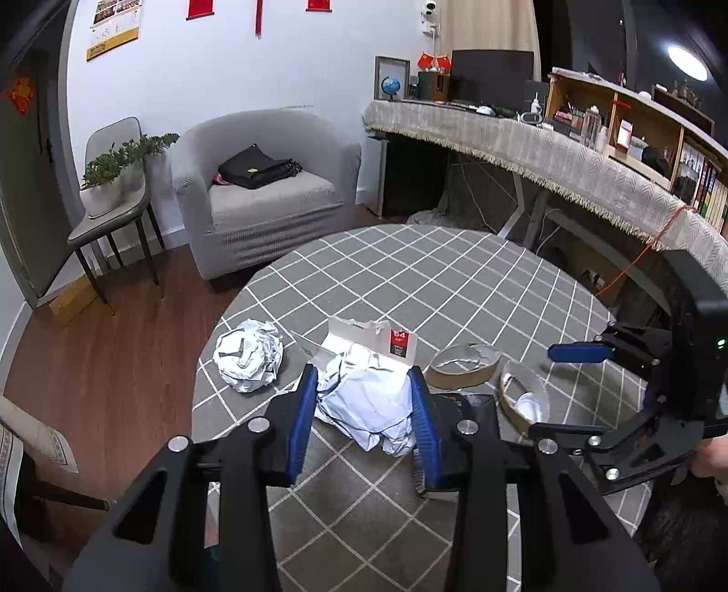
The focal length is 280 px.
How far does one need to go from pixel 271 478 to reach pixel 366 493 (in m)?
0.112

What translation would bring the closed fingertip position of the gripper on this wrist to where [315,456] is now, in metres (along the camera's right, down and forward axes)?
(-0.030, 0.066, 0.031)

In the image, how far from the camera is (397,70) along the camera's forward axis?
49.67 inches

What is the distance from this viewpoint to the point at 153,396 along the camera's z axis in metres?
0.681

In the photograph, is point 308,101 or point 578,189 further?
point 308,101

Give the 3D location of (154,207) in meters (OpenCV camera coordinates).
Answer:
(-1.139, -0.519, 1.153)

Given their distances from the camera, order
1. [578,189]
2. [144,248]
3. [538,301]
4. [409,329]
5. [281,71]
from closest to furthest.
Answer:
[409,329] < [538,301] < [578,189] < [144,248] < [281,71]

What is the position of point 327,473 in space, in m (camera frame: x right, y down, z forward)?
(-0.022, 0.109, 0.153)

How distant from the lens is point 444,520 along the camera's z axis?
0.128m

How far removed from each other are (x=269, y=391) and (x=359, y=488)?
0.097m

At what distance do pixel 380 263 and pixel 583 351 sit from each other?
240 mm

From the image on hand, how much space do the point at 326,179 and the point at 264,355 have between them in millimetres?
1022

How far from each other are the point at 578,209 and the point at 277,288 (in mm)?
1128

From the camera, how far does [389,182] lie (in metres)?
1.477

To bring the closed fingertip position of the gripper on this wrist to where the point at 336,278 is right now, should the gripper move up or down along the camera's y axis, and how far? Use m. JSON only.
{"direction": "up", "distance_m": 0.061}

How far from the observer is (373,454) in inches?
6.48

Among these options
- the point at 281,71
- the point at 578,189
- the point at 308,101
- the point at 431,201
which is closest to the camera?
the point at 578,189

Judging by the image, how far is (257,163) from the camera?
106.3 centimetres

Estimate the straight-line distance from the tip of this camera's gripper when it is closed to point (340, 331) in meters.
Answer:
0.072

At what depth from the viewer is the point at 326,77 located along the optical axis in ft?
3.836

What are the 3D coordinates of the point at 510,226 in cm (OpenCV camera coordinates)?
(67.1, -34.1, 110.0)

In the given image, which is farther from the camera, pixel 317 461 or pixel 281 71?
pixel 281 71

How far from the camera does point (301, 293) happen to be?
0.928 ft

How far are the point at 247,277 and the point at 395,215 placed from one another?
3.143 feet

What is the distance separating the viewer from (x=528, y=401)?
186 millimetres

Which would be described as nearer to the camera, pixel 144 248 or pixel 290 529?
pixel 290 529

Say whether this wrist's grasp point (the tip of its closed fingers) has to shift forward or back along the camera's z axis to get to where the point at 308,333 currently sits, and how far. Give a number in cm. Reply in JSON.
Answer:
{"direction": "forward", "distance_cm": 11.3}
